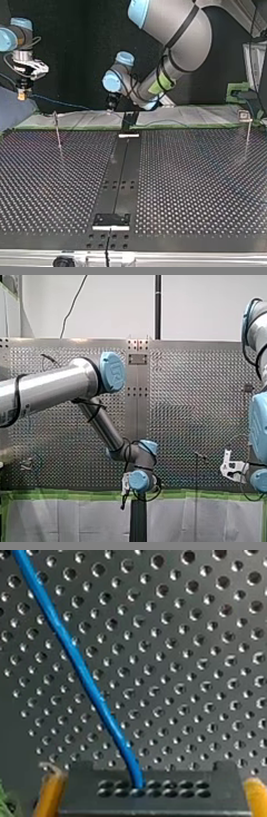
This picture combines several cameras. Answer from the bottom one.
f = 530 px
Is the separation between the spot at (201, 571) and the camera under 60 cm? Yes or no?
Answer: yes
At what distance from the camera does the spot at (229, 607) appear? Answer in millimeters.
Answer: Somewhere near 366 mm.
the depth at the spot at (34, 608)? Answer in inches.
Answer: Somewhere near 14.9 in.
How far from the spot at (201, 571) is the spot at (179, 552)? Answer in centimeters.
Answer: About 1.9 cm, straight-line.
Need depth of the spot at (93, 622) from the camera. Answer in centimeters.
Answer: Around 38.1 cm.
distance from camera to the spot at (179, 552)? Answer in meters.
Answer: The spot at (179, 552) sits about 0.344 m away.
